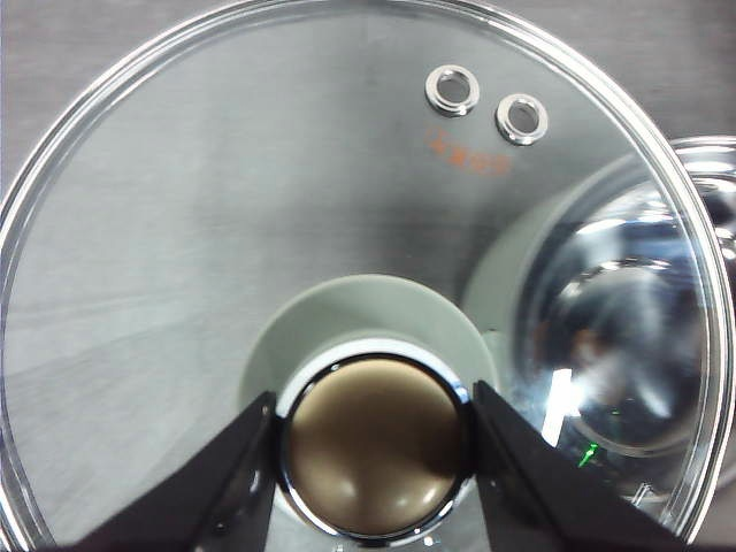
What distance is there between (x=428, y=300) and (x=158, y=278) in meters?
0.343

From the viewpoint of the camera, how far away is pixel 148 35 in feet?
1.429

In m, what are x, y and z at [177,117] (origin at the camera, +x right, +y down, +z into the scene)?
(-0.167, -0.128, 0.426)

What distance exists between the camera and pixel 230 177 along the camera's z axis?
0.420 m

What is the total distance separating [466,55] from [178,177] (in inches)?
10.07

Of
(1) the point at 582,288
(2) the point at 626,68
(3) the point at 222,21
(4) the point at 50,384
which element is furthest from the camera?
(2) the point at 626,68

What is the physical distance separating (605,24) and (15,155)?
49.6 cm

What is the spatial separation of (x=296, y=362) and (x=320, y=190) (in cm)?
31.9

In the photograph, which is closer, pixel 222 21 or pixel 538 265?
pixel 222 21

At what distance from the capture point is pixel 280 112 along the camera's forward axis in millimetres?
428

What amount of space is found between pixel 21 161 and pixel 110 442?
0.767ft

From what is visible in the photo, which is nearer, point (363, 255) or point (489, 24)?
point (489, 24)

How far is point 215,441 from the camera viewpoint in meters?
0.080

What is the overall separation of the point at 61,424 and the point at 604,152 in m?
0.472

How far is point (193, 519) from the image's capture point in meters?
0.061

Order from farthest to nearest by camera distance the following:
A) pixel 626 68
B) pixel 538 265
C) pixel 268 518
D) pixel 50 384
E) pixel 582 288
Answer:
pixel 626 68 → pixel 50 384 → pixel 582 288 → pixel 538 265 → pixel 268 518

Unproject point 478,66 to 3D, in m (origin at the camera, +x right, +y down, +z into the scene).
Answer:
(0.080, -0.174, 0.436)

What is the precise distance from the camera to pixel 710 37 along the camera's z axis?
1.456ft

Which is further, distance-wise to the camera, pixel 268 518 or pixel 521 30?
pixel 521 30

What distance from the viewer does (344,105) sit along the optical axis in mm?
429

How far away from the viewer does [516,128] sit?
1.405 ft

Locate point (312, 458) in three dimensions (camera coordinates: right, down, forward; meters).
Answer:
(-0.012, 0.030, 0.086)

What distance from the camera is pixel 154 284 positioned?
40.7 centimetres
